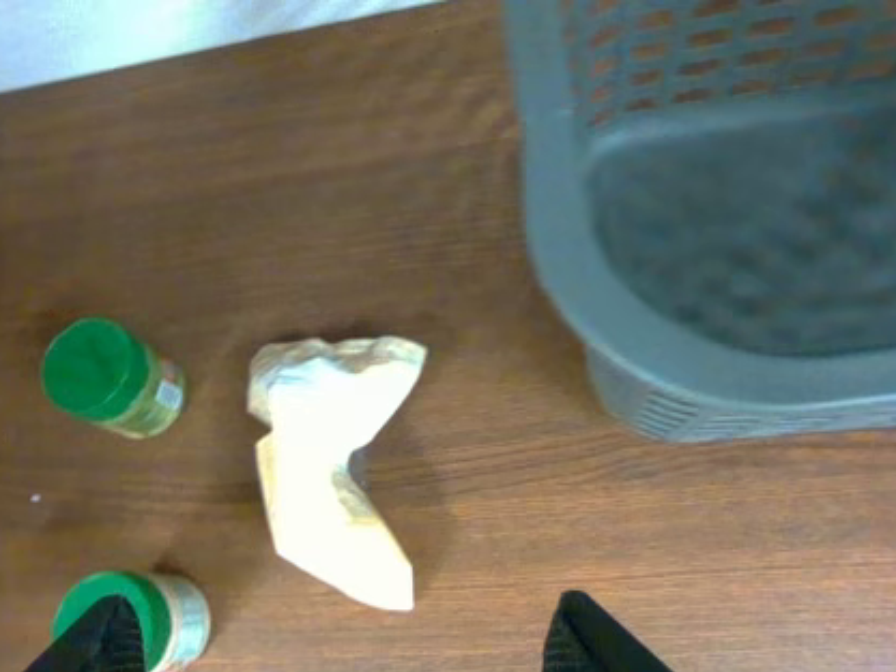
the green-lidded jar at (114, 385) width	62 mm
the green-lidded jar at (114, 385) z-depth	454 mm
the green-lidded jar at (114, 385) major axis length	98 mm
